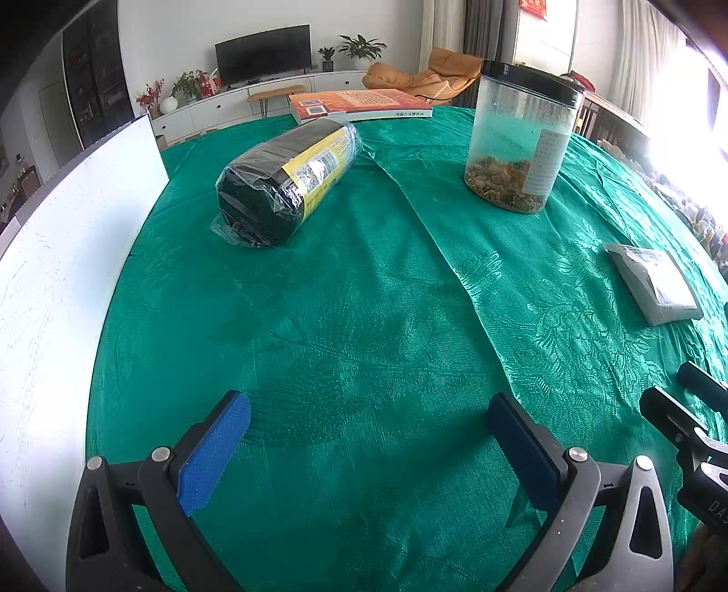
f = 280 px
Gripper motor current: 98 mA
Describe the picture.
A robot gripper reaches over a cloth-covered table holding a wrapped black package, a book, a clear jar and a small pale packet, with a living room behind.

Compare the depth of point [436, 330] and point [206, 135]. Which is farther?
Point [206, 135]

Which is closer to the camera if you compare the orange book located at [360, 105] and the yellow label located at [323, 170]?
The yellow label

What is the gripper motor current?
98 mA

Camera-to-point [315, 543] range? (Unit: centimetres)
7.6 centimeters

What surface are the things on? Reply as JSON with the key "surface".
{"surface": "table covered with a green cloth"}

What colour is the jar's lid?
Black

